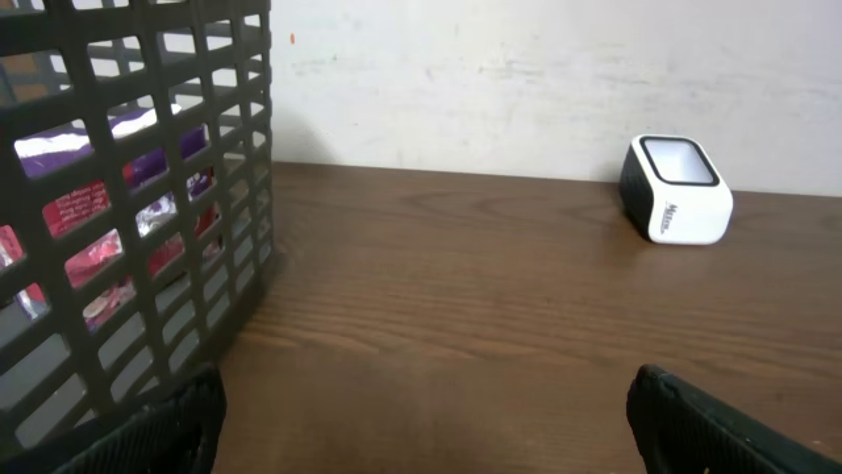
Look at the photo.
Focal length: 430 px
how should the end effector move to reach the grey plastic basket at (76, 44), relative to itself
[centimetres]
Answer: 11.4 cm left, then 6.8 cm up, then 8.2 cm forward.
